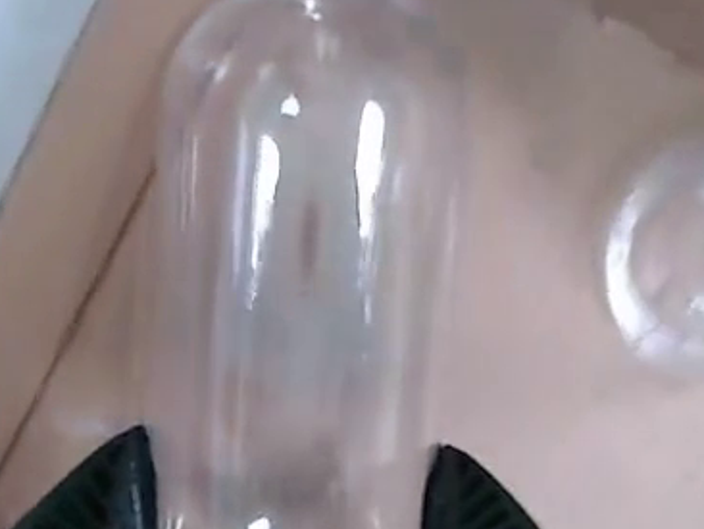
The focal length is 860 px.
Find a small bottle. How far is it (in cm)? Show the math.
Pixel: (310, 149)
Edges: (151, 311), (430, 339)
Size in pixels = √((430 - 151)² + (339 - 311)²) = 280 px
Actual size ≈ 4.5 cm
Depth = focal length · actual size / size in pixels = 860 · 4.5 / 280 = 13.8 cm
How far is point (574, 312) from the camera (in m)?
0.142
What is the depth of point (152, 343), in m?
0.141
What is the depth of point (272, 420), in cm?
13.2
